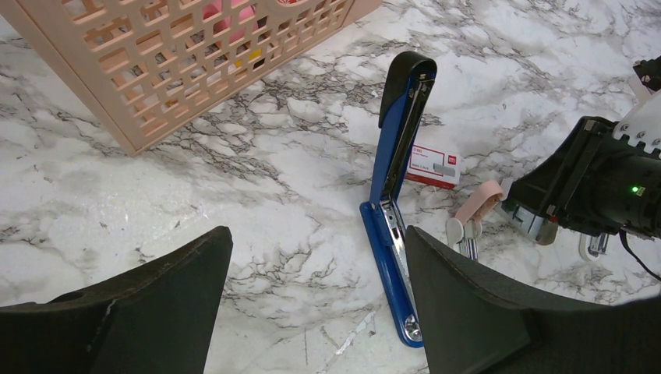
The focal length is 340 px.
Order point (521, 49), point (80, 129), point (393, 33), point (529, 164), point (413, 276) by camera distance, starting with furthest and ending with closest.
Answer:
1. point (521, 49)
2. point (529, 164)
3. point (393, 33)
4. point (80, 129)
5. point (413, 276)

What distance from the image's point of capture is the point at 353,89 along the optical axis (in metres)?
0.367

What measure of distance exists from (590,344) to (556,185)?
31.5cm

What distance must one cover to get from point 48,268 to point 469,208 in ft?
1.204

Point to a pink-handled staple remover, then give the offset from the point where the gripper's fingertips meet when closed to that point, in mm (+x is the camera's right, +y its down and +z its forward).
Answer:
(475, 210), offset (148, 1, 183)

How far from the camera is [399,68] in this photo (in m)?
0.235

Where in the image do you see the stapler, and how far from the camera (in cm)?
[394, 156], 28.2 cm

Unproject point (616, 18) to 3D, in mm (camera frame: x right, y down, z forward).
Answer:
(467, -285, 551)

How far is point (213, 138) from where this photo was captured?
311mm

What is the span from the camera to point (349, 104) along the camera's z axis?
14.29 inches

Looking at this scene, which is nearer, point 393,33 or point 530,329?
point 530,329

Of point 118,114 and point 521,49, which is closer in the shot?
point 118,114

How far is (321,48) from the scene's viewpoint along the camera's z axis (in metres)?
0.364

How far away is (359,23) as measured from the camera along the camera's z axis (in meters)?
0.385

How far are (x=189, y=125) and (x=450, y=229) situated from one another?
0.283 metres

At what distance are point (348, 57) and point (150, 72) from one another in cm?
22.4

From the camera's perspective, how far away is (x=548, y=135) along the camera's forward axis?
17.75 inches

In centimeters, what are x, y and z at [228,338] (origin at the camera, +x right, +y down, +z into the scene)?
(-8.9, 12.5, 28.5)

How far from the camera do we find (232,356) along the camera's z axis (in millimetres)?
284
